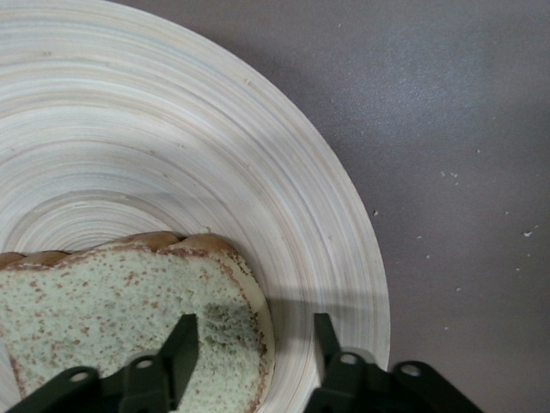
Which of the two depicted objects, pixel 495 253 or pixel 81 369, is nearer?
pixel 81 369

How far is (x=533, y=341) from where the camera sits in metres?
0.191

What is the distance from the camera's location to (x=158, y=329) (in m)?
0.171

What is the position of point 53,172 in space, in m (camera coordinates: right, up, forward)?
(-0.113, 0.018, 0.167)

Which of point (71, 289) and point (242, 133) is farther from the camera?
point (71, 289)

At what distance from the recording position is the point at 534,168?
171mm

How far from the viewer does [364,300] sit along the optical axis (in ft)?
0.493

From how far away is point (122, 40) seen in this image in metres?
0.132

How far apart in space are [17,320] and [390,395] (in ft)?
0.618

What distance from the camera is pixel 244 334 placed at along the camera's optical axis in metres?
0.164

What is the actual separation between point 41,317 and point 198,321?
85 millimetres

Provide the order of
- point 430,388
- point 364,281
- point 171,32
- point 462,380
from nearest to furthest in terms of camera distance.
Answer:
1. point 430,388
2. point 171,32
3. point 364,281
4. point 462,380

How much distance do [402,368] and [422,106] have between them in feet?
0.407

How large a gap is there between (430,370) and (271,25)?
0.161 metres

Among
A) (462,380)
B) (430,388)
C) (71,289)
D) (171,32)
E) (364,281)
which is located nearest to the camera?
(430,388)

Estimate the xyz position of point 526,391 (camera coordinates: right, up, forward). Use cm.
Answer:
(14.9, -11.0, 19.8)

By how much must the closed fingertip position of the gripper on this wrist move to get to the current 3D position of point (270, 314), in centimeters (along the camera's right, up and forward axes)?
(0.7, 0.5, 0.8)

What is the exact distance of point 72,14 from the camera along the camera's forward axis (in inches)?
5.11

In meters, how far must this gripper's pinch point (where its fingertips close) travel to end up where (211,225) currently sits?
0.056

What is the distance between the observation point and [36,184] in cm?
17.0

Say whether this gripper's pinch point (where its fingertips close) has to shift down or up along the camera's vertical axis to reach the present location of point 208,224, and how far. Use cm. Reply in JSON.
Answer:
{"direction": "up", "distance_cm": 5.1}

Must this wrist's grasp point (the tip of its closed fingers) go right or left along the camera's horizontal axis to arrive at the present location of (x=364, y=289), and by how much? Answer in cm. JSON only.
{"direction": "right", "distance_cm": 5.0}

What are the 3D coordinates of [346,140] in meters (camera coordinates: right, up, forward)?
(0.036, 0.035, 0.172)

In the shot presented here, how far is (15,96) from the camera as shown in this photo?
15.0cm

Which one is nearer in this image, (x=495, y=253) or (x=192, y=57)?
(x=192, y=57)

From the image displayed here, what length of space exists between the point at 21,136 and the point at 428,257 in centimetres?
21.8

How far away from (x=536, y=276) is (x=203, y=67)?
20.4 centimetres
